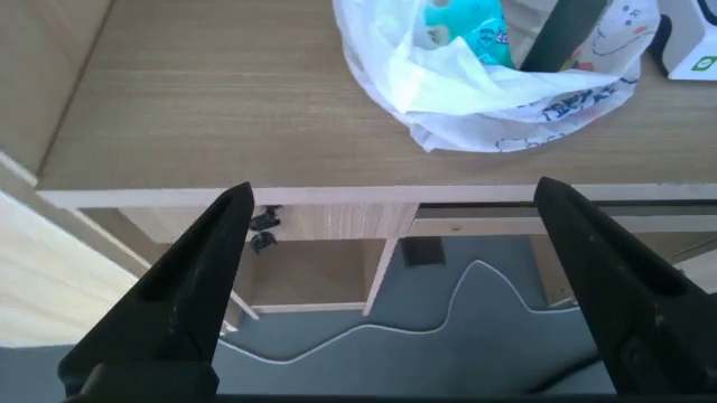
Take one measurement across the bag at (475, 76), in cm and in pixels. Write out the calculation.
True size: about 27.9 cm
Endpoints: (354, 76), (639, 76)
Apparent size = 639 - 354 = 285 px
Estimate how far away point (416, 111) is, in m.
0.307
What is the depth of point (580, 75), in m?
0.290
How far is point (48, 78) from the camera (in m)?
0.270
